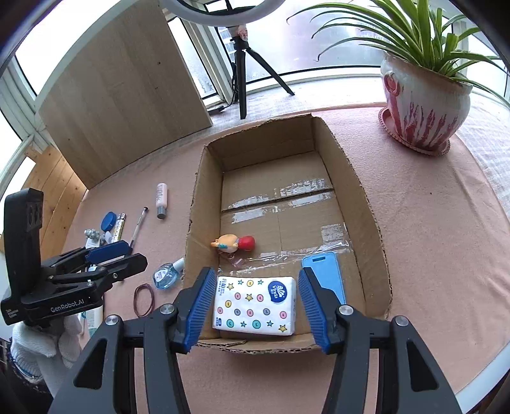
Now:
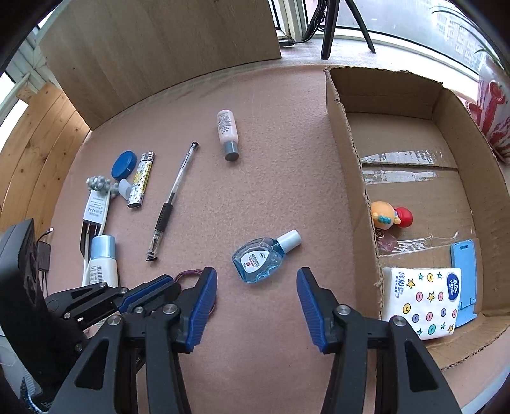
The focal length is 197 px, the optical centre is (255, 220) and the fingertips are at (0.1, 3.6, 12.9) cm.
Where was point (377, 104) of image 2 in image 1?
[254, 156]
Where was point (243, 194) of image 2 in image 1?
[165, 239]
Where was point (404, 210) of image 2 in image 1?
[247, 237]
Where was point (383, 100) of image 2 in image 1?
[258, 151]
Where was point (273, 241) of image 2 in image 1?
[171, 264]
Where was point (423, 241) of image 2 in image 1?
[274, 258]
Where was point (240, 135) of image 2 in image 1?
[169, 200]
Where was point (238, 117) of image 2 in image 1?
[170, 187]
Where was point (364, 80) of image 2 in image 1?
[235, 143]
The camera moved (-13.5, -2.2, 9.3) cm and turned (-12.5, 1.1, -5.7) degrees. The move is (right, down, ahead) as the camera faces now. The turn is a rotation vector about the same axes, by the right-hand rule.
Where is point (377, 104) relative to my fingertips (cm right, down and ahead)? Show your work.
Match in image 1: (254, 156)
Lens distortion: too large to triangulate
Depth ≈ 16.7 cm
Right of the camera ≈ 14.3 cm
Down from the camera ≈ -13.7 cm
From the fingertips = (right, down, depth) − fingertips = (14.3, -13.7, 16.7) − (0.1, 3.6, 12.9) = (14.2, -17.3, 3.8) cm
Between the fingers? no
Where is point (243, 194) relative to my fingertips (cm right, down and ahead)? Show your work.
Match in image 1: (165, 239)
Lens distortion: too large to triangulate
Depth ≈ 18.6 cm
Right of the camera = (x − centre x) × depth ÷ focal length = (243 − 255) × 18.6 ÷ 197 = -1.1 cm
Down from the camera = (y − centre y) × depth ÷ focal length = (194 − 220) × 18.6 ÷ 197 = -2.5 cm
From the fingertips = (right, down, depth) − fingertips = (-1.1, -2.5, 18.6) − (0.1, 3.6, 12.9) = (-1.2, -6.1, 5.7) cm
Between the fingers? no
